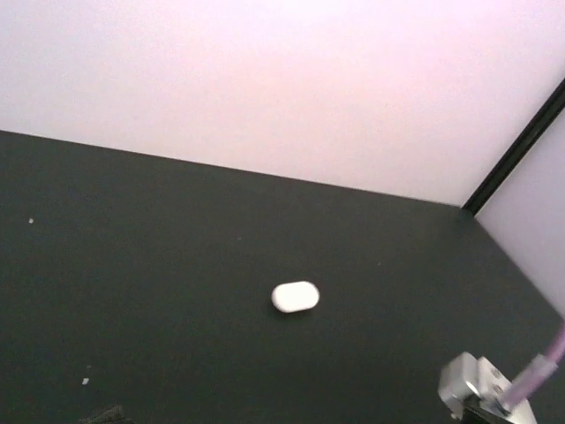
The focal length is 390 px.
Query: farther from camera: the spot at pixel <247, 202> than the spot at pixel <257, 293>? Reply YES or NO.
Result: YES
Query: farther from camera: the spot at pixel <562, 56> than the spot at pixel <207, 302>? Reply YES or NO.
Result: YES
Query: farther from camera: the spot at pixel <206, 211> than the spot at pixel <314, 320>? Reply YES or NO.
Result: YES
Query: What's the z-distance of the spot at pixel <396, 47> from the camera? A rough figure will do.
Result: 0.67 m
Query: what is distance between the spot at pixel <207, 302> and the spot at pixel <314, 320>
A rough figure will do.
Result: 0.14 m
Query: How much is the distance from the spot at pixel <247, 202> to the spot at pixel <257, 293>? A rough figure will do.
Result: 0.19 m
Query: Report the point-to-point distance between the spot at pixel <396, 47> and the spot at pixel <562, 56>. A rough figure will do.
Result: 0.39 m
